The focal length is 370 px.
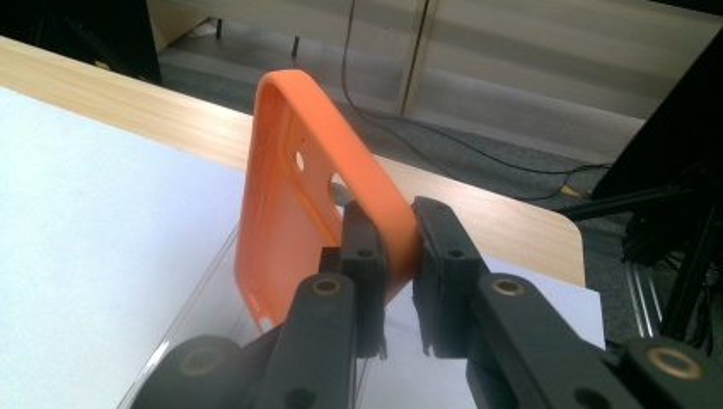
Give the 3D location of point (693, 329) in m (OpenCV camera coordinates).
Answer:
(0.947, 0.360, 1.051)

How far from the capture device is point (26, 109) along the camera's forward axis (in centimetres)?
37.6

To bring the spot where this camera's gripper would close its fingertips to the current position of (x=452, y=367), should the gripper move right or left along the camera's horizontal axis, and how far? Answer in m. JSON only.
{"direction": "right", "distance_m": 0.055}

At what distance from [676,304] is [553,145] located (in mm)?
785

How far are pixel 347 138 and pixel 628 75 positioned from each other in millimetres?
1477

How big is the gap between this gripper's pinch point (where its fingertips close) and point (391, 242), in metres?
0.024

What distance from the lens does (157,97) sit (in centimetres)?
44.7

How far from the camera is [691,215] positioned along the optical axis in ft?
3.376

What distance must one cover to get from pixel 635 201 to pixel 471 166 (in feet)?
1.838

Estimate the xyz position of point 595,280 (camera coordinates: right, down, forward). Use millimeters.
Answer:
(756, 247, 1185)

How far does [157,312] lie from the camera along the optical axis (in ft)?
0.847

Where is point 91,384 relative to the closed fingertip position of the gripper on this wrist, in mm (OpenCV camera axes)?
(-174, 104, 113)

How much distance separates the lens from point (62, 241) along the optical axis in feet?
0.937

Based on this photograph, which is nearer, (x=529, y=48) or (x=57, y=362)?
(x=57, y=362)

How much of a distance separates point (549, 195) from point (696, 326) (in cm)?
58.2

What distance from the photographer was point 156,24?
5.444 ft

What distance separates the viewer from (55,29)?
1285 mm

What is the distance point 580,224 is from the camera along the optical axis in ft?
4.348

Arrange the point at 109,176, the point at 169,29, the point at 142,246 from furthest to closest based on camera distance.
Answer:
the point at 169,29 > the point at 109,176 > the point at 142,246

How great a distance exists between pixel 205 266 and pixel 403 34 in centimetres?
125.3

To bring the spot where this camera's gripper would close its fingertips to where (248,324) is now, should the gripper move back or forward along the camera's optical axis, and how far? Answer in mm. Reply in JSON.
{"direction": "forward", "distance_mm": 145}

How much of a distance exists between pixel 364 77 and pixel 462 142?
21.07 inches

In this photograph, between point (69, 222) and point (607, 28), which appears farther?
point (607, 28)

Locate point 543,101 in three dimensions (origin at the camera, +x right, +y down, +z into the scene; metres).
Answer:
(0.846, -0.477, 1.716)

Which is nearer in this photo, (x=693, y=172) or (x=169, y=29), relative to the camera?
(x=693, y=172)

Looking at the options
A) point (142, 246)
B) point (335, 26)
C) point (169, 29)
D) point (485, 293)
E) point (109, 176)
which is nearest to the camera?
point (485, 293)

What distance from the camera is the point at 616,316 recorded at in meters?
1.112
